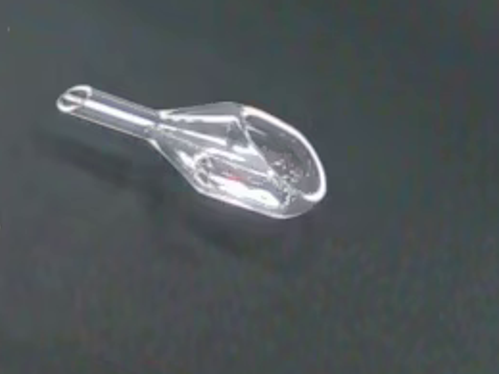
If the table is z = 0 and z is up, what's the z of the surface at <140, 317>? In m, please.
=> Its height is 0.000m.
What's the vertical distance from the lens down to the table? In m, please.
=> It's 0.303m up.
